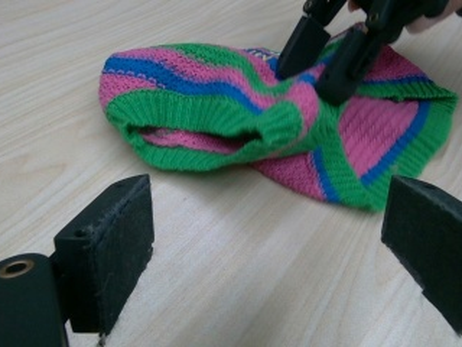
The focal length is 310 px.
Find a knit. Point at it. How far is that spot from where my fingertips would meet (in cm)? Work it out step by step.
Where the fingertips would meet: pixel (267, 194), depth ≈ 11.4 cm
Knit: pixel (201, 107), depth ≈ 18.3 cm
Forward = object depth - fingertip depth = 18.3 - 11.4 = 6.9 cm
Right of the fingertips ≈ -3.3 cm
Down from the fingertips ≈ -4.6 cm
Total distance = √(forward² + right² + down²) = √(6.9² + (-3.3)² + (-4.6)²) = 8.9 cm
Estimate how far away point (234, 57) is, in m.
0.199
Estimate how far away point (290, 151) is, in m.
0.176
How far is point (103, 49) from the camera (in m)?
0.246
